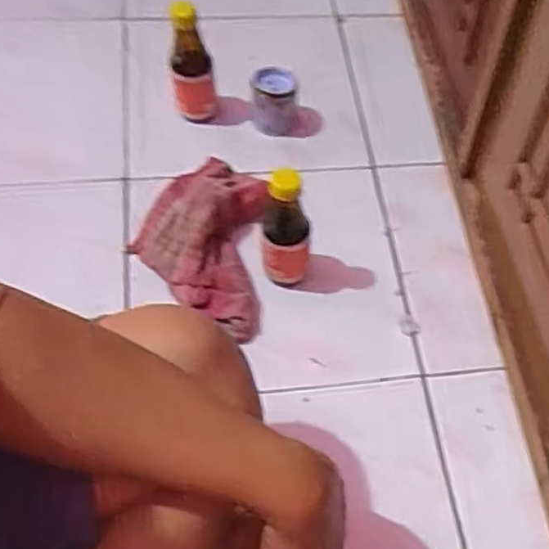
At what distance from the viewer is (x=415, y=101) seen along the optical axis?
119.1cm

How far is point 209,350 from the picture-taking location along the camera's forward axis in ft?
1.540

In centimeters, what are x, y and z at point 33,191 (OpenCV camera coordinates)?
(-29.2, -9.5, 87.7)

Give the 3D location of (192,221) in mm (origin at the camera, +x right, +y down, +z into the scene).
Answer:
(-89, -56, 779)

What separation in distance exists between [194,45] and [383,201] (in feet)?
0.998

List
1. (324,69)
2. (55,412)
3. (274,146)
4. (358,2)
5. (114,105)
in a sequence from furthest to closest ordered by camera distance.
1. (358,2)
2. (324,69)
3. (114,105)
4. (274,146)
5. (55,412)

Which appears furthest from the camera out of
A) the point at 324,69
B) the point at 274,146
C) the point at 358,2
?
the point at 358,2

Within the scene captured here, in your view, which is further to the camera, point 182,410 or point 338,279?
point 338,279

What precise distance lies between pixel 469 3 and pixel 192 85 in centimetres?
36.7

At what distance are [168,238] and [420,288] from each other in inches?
11.64

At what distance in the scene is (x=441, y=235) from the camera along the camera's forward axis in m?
0.809

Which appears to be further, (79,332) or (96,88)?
(96,88)

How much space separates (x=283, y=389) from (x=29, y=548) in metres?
0.272

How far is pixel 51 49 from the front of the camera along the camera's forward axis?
3.546 ft

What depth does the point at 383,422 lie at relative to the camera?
0.648 meters

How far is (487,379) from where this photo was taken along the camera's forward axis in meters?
0.675

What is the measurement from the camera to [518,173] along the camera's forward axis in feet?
2.188

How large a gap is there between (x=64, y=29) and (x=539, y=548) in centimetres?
96.9

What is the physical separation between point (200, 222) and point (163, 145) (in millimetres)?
294

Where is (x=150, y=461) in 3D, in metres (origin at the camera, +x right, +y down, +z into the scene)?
(-0.073, 0.113, 0.392)

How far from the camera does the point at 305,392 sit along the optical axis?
2.206 ft

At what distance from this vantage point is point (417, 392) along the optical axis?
673 millimetres

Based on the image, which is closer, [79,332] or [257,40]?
[79,332]
